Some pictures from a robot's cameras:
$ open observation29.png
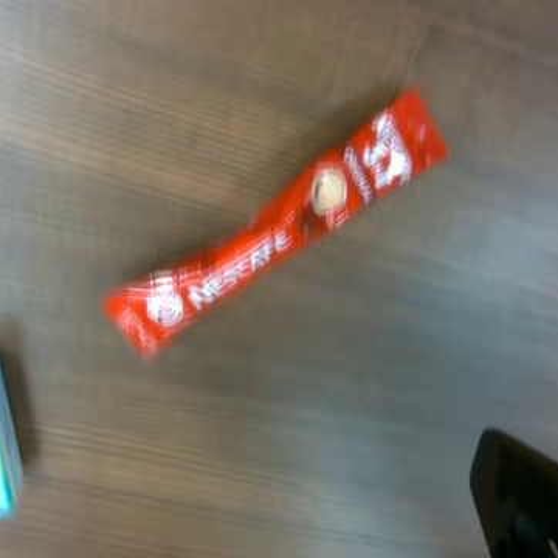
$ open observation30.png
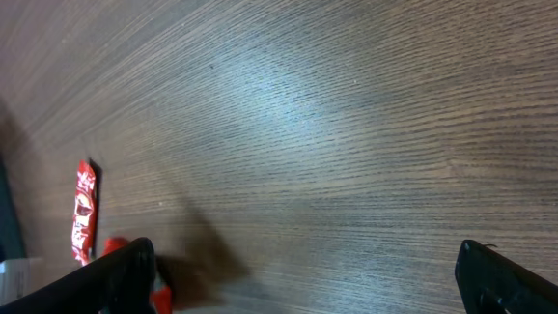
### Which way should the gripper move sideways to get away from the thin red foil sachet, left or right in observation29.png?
left

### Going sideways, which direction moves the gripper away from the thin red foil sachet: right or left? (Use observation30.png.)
right

